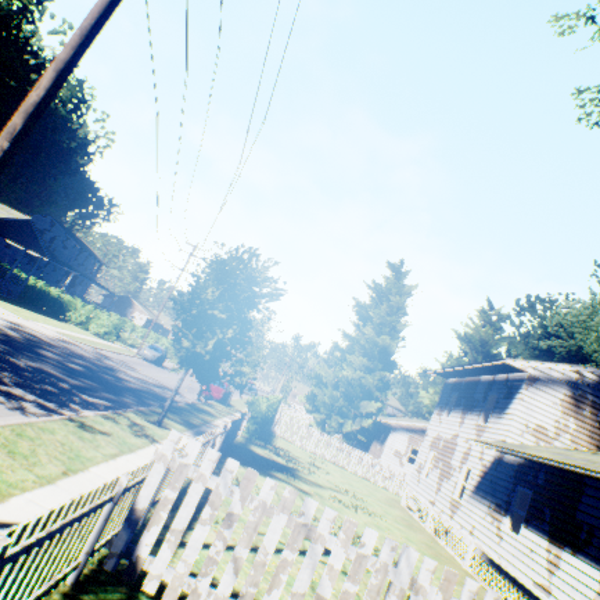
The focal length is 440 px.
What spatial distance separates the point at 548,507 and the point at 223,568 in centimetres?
1116

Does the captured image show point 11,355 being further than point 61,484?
Yes

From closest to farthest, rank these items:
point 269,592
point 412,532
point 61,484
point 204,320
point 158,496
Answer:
point 269,592 → point 61,484 → point 158,496 → point 204,320 → point 412,532

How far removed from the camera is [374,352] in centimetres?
4794

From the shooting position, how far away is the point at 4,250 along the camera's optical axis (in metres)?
52.4

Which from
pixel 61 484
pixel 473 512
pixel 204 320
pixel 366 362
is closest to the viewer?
pixel 61 484

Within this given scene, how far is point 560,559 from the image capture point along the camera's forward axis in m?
12.7

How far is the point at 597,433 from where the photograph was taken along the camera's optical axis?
726 inches

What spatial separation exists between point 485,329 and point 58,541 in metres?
48.4

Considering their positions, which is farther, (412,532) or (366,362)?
(366,362)

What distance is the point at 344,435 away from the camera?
4574 centimetres

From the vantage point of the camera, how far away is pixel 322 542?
5.98 meters

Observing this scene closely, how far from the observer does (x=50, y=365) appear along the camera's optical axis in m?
17.8

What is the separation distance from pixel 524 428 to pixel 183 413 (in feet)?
48.9

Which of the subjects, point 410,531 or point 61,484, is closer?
point 61,484

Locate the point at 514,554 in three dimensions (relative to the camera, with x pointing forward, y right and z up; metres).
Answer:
(14.73, 6.91, -8.16)

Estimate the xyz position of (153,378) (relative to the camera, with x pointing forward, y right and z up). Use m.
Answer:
(30.15, -9.90, -5.26)

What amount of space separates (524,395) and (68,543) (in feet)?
59.8

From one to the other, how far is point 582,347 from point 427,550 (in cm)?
2289

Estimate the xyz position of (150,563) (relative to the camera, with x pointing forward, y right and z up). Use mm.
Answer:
(5928, -1944, -3403)

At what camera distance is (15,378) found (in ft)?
43.6

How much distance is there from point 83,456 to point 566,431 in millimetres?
17930

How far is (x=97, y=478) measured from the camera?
8617mm
